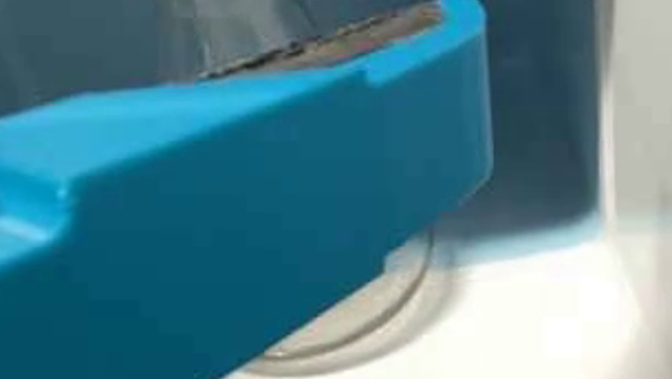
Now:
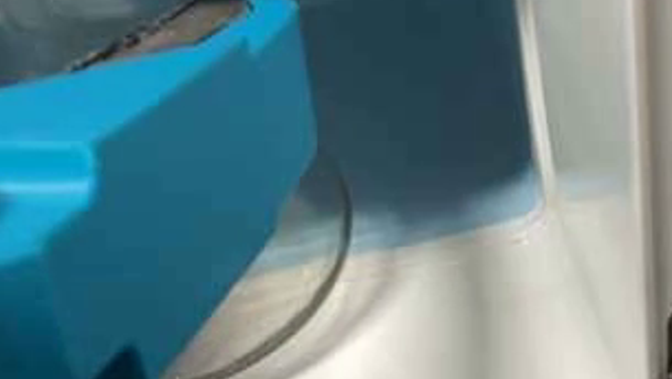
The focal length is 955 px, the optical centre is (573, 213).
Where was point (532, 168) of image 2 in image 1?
[594, 208]
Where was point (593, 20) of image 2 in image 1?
[668, 85]
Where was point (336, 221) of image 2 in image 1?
[422, 244]
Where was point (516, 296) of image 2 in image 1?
[577, 301]
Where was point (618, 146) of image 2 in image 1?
out of view
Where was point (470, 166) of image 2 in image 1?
[537, 206]
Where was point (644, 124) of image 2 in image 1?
out of view
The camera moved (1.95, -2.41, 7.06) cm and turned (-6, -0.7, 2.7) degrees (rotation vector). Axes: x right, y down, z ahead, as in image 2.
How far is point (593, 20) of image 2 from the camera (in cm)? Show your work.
Match in image 1: (668, 85)
Lens distortion: small
Without the rotation = (668, 85) rotated by (6, 0.7, -2.7) degrees = (673, -24)
Disparity in x = 673 - 593 = 80 px
Pixels from centre = 673 - 573 = 100 px
Depth = (focal length * move right - pixels from centre * move ahead) / disparity = (955 * 1.95 - 100 * 7.06) / 80 = (1862.25 - 706) / 80 = 1156.25 / 80 = 14.5 cm
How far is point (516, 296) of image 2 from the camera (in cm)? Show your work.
Match in image 1: (577, 301)
Lens distortion: small
Without the rotation = (577, 301) rotated by (6, 0.7, -2.7) degrees = (590, 200)
Disparity in y = 200 - 296 = -96 px
Pixels from centre = 200 - 213 = -13 px
Depth = (focal length * move down - pixels from centre * move ahead) / disparity = (955 * (-2.41) - (-13) * 7.06) / (-96) = (-2301.55 - (-91.78)) / (-96) = -2209.77 / (-96) = 23.0 cm
